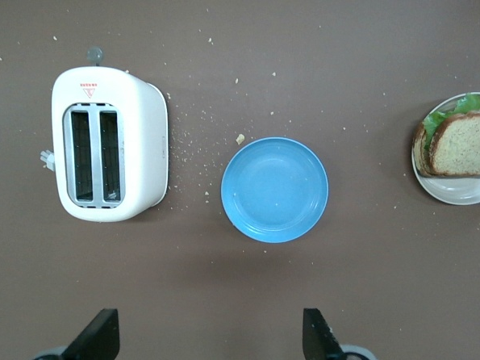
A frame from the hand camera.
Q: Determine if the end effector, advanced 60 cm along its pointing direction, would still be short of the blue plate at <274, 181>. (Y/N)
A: N.
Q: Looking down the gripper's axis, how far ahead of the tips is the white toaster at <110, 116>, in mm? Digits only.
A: 315
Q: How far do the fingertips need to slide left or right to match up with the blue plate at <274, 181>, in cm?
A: 9.1 right
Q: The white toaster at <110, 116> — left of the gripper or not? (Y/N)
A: Y.
